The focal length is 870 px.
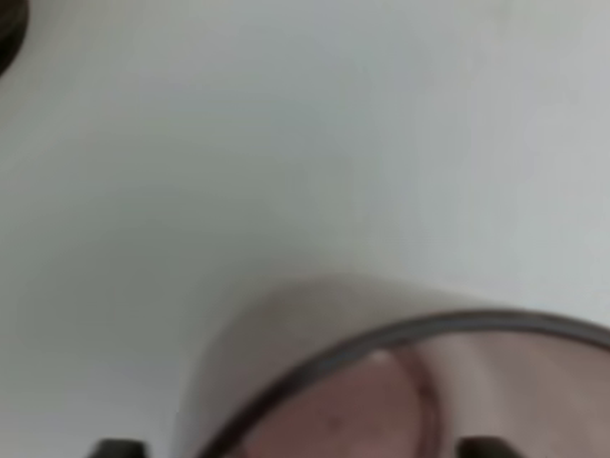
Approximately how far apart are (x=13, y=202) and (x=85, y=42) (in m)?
0.035

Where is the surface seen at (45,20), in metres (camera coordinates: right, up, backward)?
(-0.051, 0.041, -0.170)

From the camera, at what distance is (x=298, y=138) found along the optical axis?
7.04 inches

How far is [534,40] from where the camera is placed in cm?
18.5

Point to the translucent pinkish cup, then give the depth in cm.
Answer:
(385, 438), 18.0 cm

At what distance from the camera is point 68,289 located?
0.173 m

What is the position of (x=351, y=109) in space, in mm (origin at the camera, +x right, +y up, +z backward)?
(10, 25, -180)

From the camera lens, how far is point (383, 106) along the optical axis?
0.181 metres

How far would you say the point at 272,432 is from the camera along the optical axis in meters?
0.176

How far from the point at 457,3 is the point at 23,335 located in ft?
0.364

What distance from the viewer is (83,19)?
0.172 meters

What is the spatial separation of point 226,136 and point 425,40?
0.046m

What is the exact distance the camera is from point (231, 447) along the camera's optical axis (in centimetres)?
17.5

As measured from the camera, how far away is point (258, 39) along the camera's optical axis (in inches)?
7.00

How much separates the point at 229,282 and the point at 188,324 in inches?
0.47
